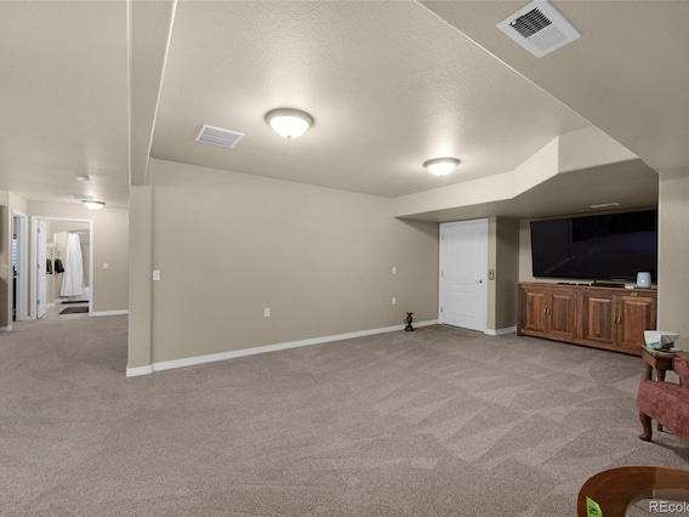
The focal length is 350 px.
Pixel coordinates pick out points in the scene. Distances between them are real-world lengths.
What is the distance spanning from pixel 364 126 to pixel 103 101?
2026mm

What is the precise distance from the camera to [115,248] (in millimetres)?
8077

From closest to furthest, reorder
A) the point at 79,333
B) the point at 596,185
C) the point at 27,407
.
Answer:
1. the point at 27,407
2. the point at 596,185
3. the point at 79,333

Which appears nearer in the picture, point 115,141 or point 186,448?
point 186,448

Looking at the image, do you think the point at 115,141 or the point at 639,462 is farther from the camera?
the point at 115,141

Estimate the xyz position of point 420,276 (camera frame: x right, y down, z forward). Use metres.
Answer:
(1.47, 0.34, 6.77)

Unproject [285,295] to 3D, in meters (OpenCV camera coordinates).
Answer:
(-0.86, 0.54, 5.03)

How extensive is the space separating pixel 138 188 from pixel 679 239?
536 centimetres

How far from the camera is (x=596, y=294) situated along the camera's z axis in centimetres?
511

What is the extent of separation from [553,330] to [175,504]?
18.4 ft

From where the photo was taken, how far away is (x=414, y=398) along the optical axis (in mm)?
3268

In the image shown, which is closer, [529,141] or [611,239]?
[529,141]

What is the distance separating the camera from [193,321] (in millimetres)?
4266

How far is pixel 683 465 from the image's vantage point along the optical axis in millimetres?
2240

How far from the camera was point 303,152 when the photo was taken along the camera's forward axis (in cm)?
377

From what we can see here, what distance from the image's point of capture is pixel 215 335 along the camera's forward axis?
4418 mm

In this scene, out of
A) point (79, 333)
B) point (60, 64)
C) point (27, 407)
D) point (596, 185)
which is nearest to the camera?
point (60, 64)

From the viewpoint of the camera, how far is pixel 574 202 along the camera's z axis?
4750mm

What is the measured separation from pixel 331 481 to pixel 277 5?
2.54 metres

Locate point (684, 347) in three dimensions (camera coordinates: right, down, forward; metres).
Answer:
(2.94, 0.77, 3.04)

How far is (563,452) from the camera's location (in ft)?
7.75

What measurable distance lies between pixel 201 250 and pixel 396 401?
2917 mm

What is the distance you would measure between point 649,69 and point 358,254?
4.55 meters
